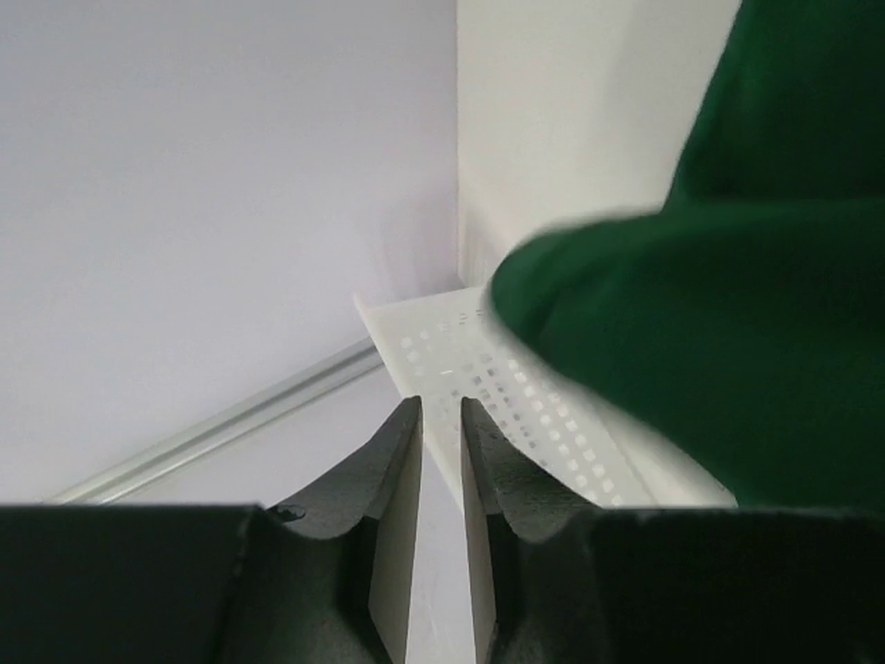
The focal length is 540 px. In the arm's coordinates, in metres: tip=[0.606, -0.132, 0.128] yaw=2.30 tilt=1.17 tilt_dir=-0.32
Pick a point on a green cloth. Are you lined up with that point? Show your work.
Green cloth: at (781, 192)
Spot straight below the gripper: (754, 247)
Error right in the image ~ -0.008 m (measured in the arm's xy plane; from this camera angle, the point appears right of the landing spot)
Error up in the image ~ 0.019 m
Image right, in the arm's axes = (cos(yaw), sin(yaw)) = (cos(2.30), sin(2.30)) = (-0.666, 0.746)
Image up, in the arm's axes = (-sin(yaw), cos(yaw)) = (-0.746, -0.666)
Move = error right * image right + error up * image up = -0.008 * (-0.666, 0.746) + 0.019 * (-0.746, -0.666) = (-0.009, -0.019) m
New position = tip + move = (0.606, -0.132) + (-0.009, -0.019) = (0.597, -0.151) m
Length of the move = sqrt((-0.009)**2 + (-0.019)**2) = 0.021 m
Lined up (within 0.02 m)? 0.021 >= 0.02, so no
